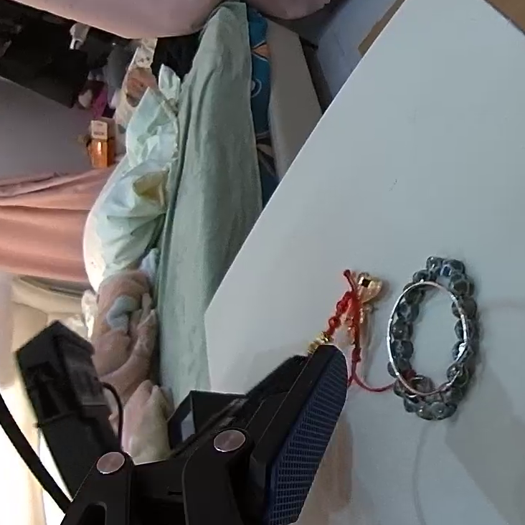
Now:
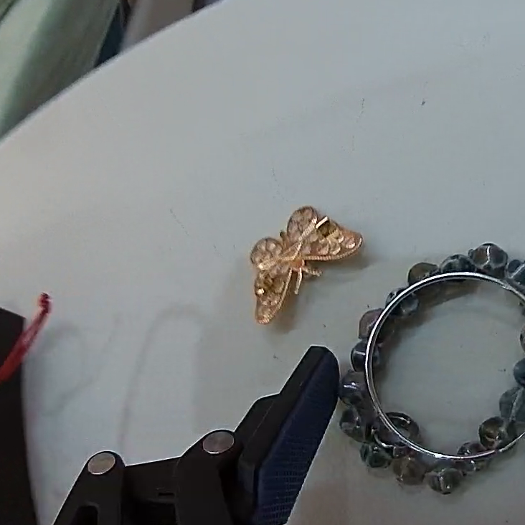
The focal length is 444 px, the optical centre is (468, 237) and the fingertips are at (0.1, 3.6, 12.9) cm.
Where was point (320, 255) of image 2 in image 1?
[368, 298]
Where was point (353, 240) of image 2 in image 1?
[378, 283]
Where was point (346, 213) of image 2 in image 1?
[377, 264]
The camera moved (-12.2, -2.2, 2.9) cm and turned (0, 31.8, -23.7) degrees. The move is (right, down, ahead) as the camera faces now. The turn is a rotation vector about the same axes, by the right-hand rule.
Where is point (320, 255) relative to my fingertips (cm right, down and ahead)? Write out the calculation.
Same point in image 1: (368, 298)
Lens distortion: small
Corrected for the turn = (368, 298) rotated by (0, -31.8, 23.7) degrees = (14, 194)
Disparity in x = 14 − 320 = -306 px
Pixels from centre = 14 − 468 = -454 px
Depth = (focal length × move right − pixels from centre × move ahead) ÷ disparity = (444 × (-12.2) − (-454) × 2.9) ÷ (-306) = (-5416.8 − (-1316.6)) ÷ (-306) = -4100.2 ÷ (-306) = 13.4 cm
Right of the camera ≈ -4.7 cm
Down from the camera ≈ 0.6 cm
From the fingertips = (right, down, depth) − fingertips = (-4.7, 0.6, 13.4) − (0.1, 3.6, 12.9) = (-4.8, -3.0, 0.5) cm
Would closing now pinch that exact spot? no
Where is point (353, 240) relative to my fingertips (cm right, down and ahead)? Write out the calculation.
Same point in image 1: (378, 283)
Lens distortion: small
Corrected for the turn = (378, 283) rotated by (0, -31.8, 23.7) degrees = (42, 181)
Disparity in x = 42 − 353 = -311 px
Pixels from centre = 42 − 468 = -426 px
Depth = (focal length × move right − pixels from centre × move ahead) ÷ disparity = (444 × (-12.2) − (-426) × 2.9) ÷ (-311) = (-5416.8 − (-1235.4)) ÷ (-311) = -4181.4 ÷ (-311) = 13.4 cm
Right of the camera = (x − centre x) × depth ÷ focal length = (353 − 468) × 13.4 ÷ 444 = -3.5 cm
Down from the camera = (y − centre y) × depth ÷ focal length = (240 − 237) × 13.4 ÷ 444 = 0.1 cm
From the fingertips = (right, down, depth) − fingertips = (-3.5, 0.1, 13.4) − (0.1, 3.6, 12.9) = (-3.6, -3.5, 0.5) cm
Would closing now pinch that exact spot? no
